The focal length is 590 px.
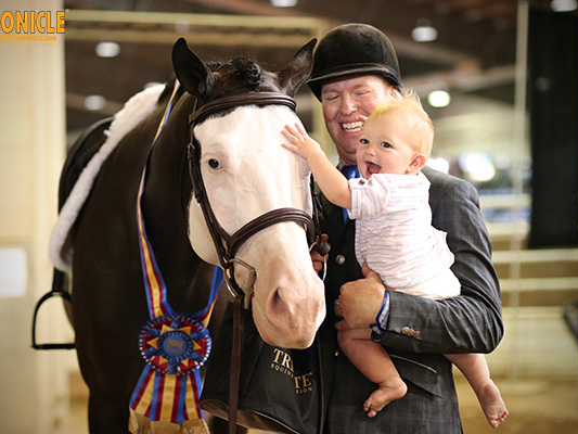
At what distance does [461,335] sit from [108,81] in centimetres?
1009

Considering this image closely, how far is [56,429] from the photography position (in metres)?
3.57

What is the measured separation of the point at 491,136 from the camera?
10.2 metres

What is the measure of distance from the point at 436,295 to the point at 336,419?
0.32 meters

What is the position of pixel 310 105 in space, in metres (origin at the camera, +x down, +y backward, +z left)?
(-2.06, -10.94, -0.40)

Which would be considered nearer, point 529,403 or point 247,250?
point 247,250

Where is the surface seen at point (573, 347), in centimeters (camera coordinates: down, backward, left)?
(116, -522, -251)

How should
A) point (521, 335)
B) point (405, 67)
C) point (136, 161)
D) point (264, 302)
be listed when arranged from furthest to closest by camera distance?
point (405, 67)
point (521, 335)
point (136, 161)
point (264, 302)

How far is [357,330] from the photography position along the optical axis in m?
1.16

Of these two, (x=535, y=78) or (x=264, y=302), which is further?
(x=535, y=78)

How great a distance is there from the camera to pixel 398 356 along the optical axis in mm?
1167

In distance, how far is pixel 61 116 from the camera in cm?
372

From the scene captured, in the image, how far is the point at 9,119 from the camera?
3.48m

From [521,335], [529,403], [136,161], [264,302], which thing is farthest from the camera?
[521,335]

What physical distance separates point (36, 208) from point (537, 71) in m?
3.88

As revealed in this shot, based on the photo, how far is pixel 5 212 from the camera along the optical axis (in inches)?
137

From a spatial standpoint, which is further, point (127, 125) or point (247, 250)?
point (127, 125)

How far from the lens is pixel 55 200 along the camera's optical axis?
3.66 m

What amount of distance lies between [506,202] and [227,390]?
5.73 m

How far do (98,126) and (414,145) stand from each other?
138 centimetres

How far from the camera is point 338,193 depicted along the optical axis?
1121 millimetres

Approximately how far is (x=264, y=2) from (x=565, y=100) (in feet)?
12.8

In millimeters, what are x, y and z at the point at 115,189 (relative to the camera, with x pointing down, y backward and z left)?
(-76, -1617, 474)
